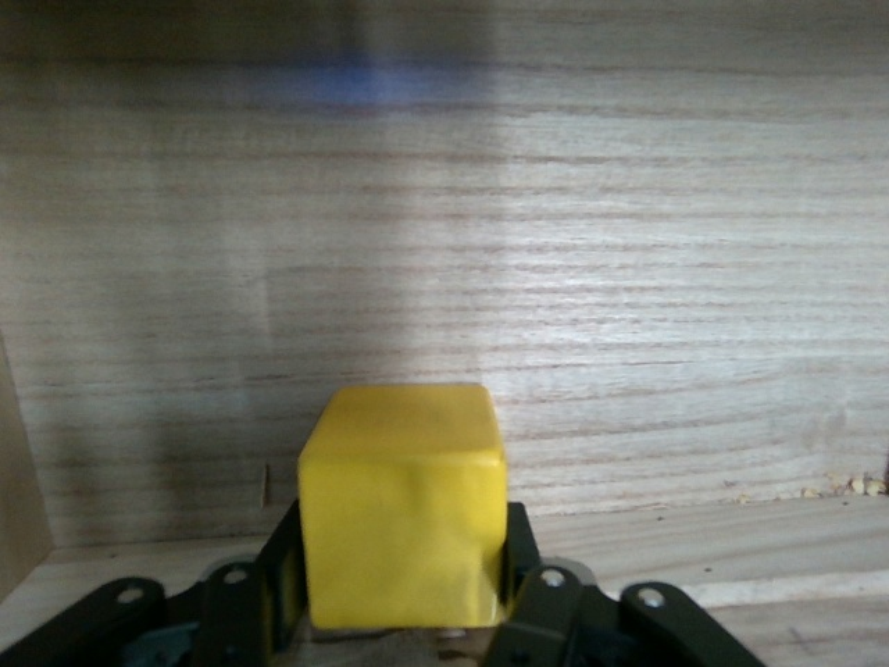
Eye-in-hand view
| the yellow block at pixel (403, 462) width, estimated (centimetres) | 4.9 |
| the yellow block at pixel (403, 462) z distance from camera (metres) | 0.126 |
